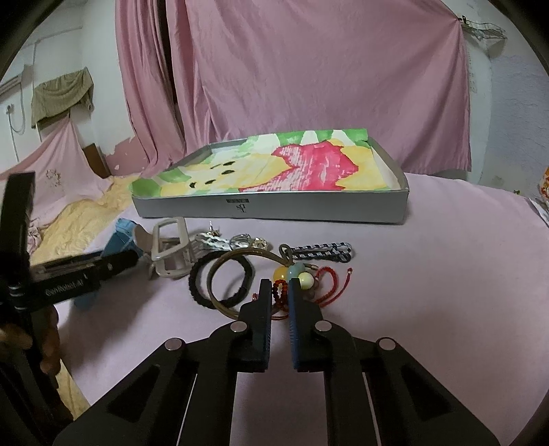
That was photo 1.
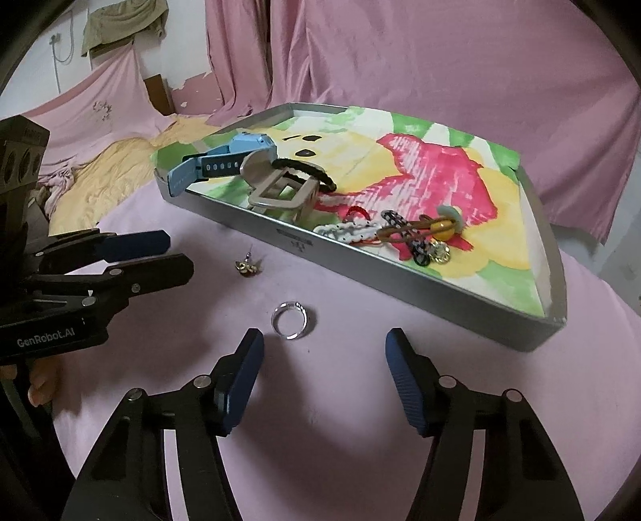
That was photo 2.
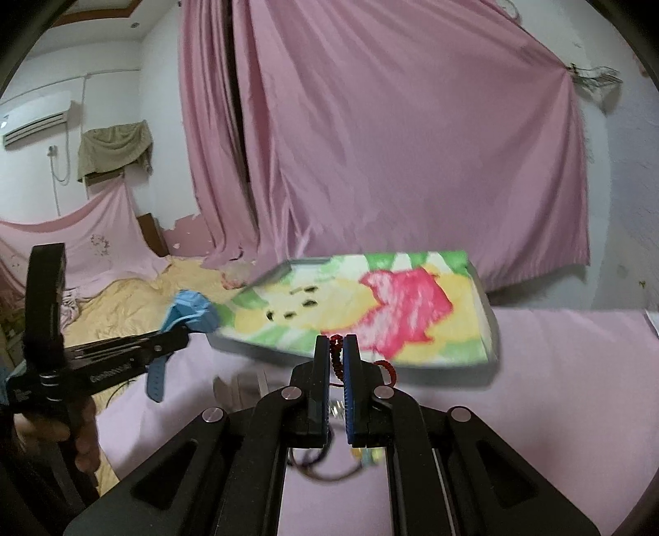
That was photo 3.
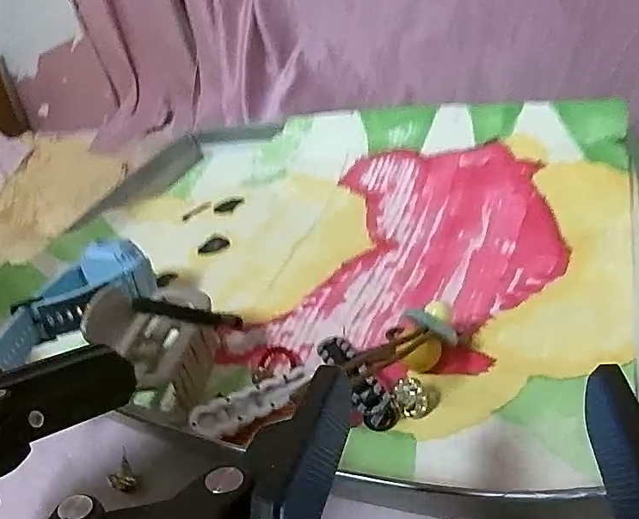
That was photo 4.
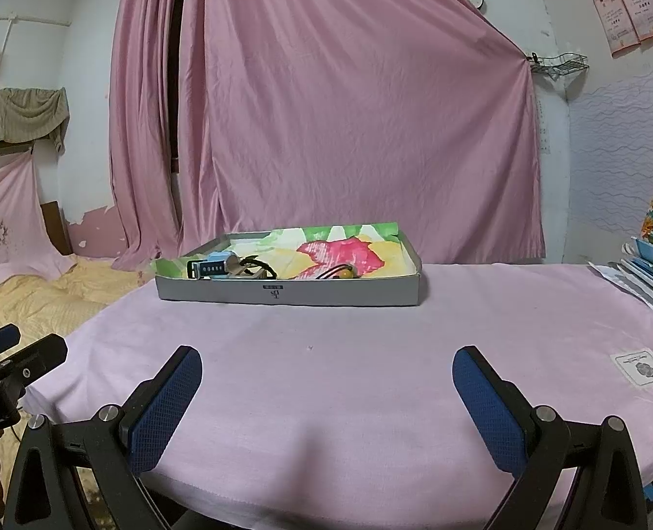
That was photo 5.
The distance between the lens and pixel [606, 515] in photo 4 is 118 mm.
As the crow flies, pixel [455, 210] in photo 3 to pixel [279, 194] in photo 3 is 756 mm.
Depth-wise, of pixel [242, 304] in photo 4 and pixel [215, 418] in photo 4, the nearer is pixel [215, 418] in photo 4.
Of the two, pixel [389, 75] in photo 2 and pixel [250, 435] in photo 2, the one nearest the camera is pixel [250, 435] in photo 2.
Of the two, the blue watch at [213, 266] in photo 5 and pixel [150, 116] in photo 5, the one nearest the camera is the blue watch at [213, 266] in photo 5.
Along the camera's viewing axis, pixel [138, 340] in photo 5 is 270 mm out.
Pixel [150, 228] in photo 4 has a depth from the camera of 377 mm.
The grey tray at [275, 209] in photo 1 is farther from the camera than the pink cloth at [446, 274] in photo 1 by 74 mm.
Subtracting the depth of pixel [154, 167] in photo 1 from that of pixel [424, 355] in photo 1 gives -1441 mm.
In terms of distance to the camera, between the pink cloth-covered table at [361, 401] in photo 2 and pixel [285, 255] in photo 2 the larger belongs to pixel [285, 255] in photo 2.
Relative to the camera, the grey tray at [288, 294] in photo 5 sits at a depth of 336 mm.
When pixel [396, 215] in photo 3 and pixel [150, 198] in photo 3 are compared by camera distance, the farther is pixel [150, 198] in photo 3.
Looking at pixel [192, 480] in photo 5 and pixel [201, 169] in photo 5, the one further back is pixel [201, 169] in photo 5.
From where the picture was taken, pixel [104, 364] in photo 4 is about 157 mm away.
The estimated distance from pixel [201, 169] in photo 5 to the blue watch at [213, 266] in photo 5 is 955 mm.
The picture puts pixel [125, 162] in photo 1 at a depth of 1698 mm.
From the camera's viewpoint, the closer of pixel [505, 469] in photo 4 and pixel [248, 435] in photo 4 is pixel [505, 469] in photo 4.
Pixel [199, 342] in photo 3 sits 333 mm from the camera.
